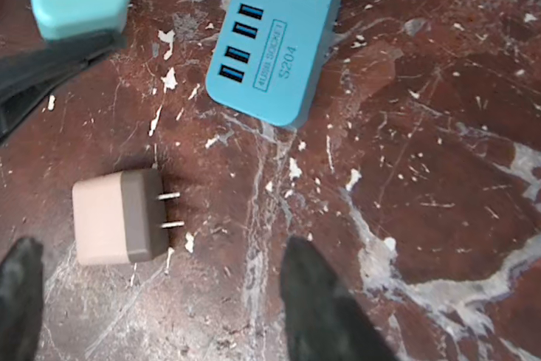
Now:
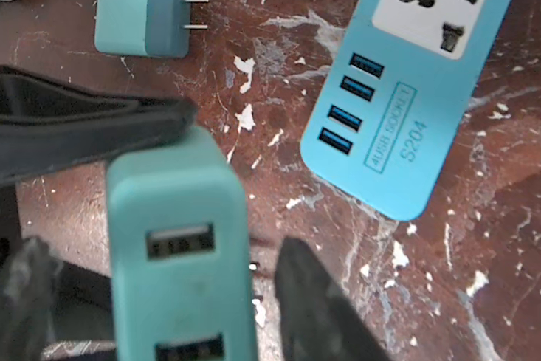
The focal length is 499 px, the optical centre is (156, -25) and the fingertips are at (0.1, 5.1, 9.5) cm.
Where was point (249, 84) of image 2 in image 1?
[171, 51]
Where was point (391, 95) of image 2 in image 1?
[269, 30]
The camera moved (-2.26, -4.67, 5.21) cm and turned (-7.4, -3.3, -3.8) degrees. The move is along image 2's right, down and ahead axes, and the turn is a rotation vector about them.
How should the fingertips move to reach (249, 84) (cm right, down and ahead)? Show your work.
Match in image 1: (171, 51)
Lens distortion: small
Without the rotation = (171, 51) rotated by (7.4, 3.3, 3.8) degrees = (197, -12)
Shift in y = -12 - 84 = -96 px
Pixels from centre = -12 - (-25) = 13 px
Depth = (focal length · move down - pixels from centre · move ahead) / shift = (499 · (-4.67) - 13 · 5.21) / (-96) = (-2330.33 - 67.73) / (-96) = -2398.06 / (-96) = 25.0 cm
Right of the camera ≈ 4.7 cm
Down from the camera ≈ 5.1 cm
From the fingertips = (right, down, depth) - fingertips = (4.7, 5.1, 25.0) - (0.1, 5.1, 9.5) = (4.6, 0.0, 15.5) cm
Is that point where the fingertips would close? no
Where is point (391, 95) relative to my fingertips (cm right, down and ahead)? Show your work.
Match in image 1: (269, 30)
Lens distortion: small
Without the rotation = (269, 30) rotated by (7.4, 3.3, 3.8) degrees = (297, -26)
Shift in y = -26 - 95 = -121 px
Pixels from centre = -26 - (-25) = -1 px
Depth = (focal length · move down - pixels from centre · move ahead) / shift = (499 · (-4.67) - (-1) · 5.21) / (-121) = (-2330.33 - (-5.21)) / (-121) = -2325.12 / (-121) = 19.2 cm
Right of the camera ≈ 9.0 cm
Down from the camera ≈ 4.3 cm
From the fingertips = (right, down, depth) - fingertips = (9.0, 4.3, 19.2) - (0.1, 5.1, 9.5) = (8.9, -0.8, 9.7) cm
Is that point where the fingertips would close? no
